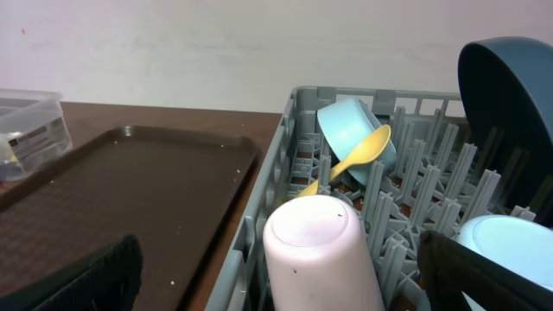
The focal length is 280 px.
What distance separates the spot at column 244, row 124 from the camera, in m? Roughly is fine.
0.58 m.
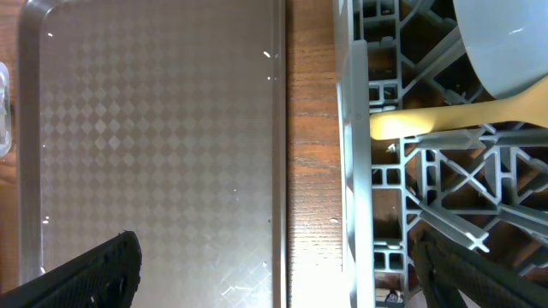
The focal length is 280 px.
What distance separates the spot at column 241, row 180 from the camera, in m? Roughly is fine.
0.26 m.
